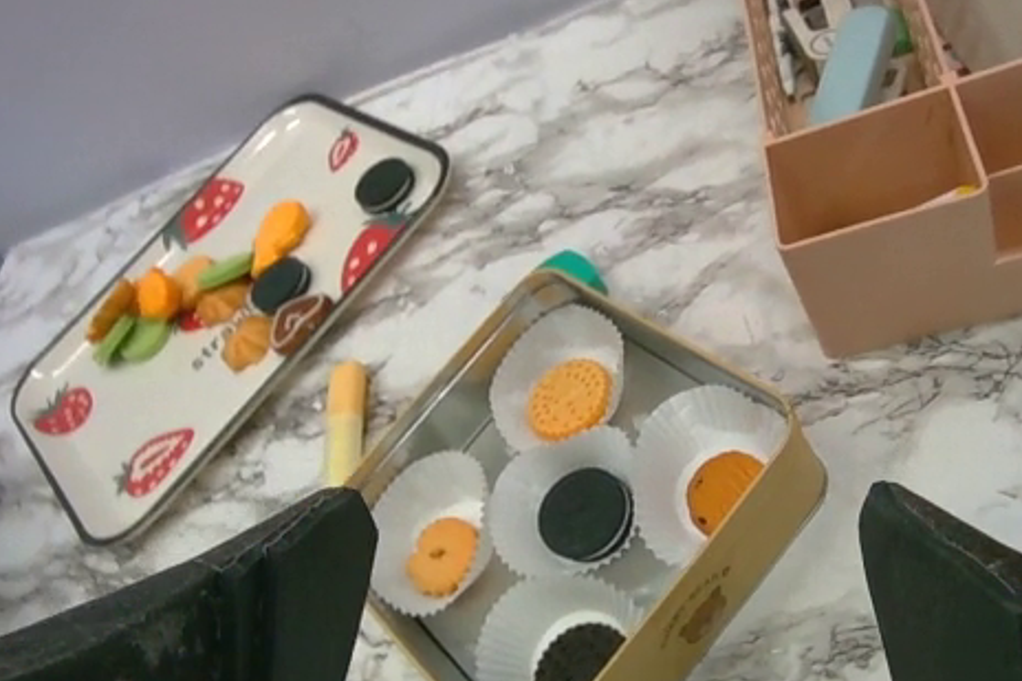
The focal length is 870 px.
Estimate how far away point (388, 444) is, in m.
0.439
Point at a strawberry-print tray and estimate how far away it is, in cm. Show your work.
Location: (122, 433)
Opposite edges: (51, 486), (386, 126)
Apparent span = √((386 - 51)² + (486 - 126)²) = 492 px
True span ≈ 35.4 cm
Depth = focal length · true span / apparent span = 870 · 35.4 / 492 = 62.6 cm
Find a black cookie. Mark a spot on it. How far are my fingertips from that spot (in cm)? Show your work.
Where the fingertips would meet: at (607, 507), depth ≈ 14.9 cm
Black cookie: at (586, 510), depth ≈ 41.3 cm
Ahead = object depth - fingertip depth = 41.3 - 14.9 = 26.4 cm
Right of the fingertips ≈ -2.0 cm
Down from the fingertips ≈ 3.6 cm
Straight-line distance = √(ahead² + right² + down²) = √(26.4² + (-2.0)² + 3.6²) = 26.7 cm
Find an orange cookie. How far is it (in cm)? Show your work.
Location: (725, 477)
Opposite edges: (691, 521), (743, 452)
Apparent span = √((743 - 691)² + (521 - 452)²) = 86 px
True span ≈ 4.0 cm
Depth = focal length · true span / apparent span = 870 · 4.0 / 86 = 40.5 cm
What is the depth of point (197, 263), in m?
0.686
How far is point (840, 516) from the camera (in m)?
0.380
